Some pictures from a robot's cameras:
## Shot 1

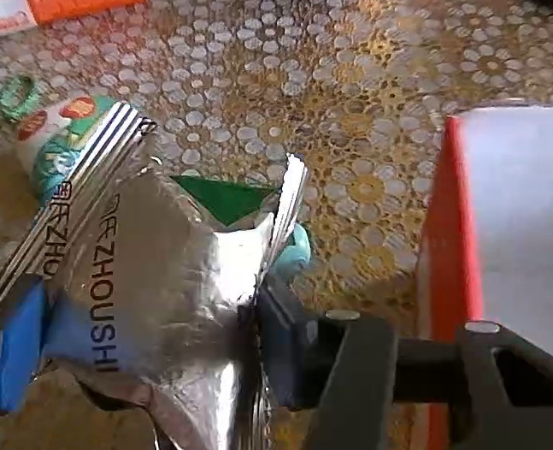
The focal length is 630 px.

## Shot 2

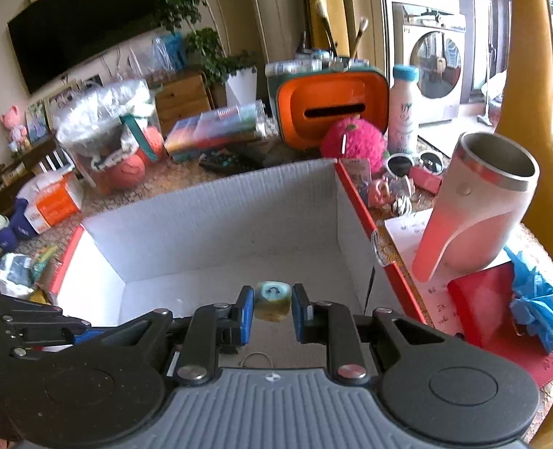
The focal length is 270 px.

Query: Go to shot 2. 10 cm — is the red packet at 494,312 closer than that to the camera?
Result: no
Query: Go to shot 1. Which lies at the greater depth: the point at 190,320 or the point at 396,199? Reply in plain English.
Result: The point at 396,199 lies farther out.
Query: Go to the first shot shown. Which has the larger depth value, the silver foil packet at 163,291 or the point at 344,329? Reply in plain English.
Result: The silver foil packet at 163,291 is further away.
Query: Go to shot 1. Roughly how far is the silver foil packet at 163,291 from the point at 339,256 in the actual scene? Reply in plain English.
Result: Straight line: 21.0 cm.
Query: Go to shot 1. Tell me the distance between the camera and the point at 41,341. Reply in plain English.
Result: The camera is 11.8 cm from the point at 41,341.
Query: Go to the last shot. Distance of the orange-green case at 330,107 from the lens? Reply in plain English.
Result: The depth is 39.5 cm.
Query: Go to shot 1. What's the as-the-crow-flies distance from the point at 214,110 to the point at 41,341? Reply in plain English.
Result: roughly 28.8 cm
